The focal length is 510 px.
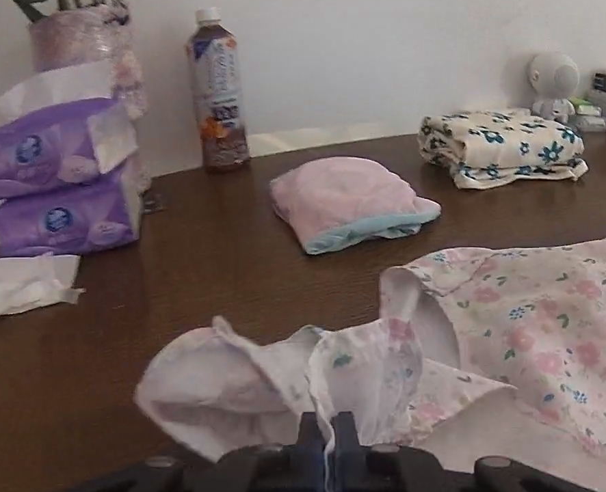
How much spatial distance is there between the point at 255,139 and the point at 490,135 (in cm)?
32.7

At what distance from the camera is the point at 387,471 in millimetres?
92

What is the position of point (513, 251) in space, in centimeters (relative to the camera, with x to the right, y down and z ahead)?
(15.0, 0.1, 34.3)

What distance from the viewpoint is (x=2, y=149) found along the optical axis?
0.405 metres

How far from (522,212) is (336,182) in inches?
7.25

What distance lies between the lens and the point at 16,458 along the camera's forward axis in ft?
0.785

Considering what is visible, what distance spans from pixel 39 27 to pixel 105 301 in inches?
13.08

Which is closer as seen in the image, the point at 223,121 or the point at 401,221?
the point at 401,221

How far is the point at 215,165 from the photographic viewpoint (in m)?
0.641

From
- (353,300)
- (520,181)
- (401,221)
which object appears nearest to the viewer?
(353,300)

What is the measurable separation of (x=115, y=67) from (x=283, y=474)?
537mm

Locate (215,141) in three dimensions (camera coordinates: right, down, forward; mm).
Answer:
(-109, -132, 625)

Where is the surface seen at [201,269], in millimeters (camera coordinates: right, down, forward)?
(-84, 19, 415)

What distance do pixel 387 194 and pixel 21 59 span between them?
1.684ft

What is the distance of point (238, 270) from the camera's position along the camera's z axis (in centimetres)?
40.6

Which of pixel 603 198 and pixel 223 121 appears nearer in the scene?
pixel 603 198

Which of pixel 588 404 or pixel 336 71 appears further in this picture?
pixel 336 71

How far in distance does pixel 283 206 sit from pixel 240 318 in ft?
0.527

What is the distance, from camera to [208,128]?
619 millimetres

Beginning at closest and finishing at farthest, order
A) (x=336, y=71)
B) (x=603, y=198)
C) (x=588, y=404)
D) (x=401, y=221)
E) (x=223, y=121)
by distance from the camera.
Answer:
(x=588, y=404), (x=401, y=221), (x=603, y=198), (x=223, y=121), (x=336, y=71)

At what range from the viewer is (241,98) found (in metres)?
0.627

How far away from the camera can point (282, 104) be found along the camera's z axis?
2.287ft

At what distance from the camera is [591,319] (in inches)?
10.13
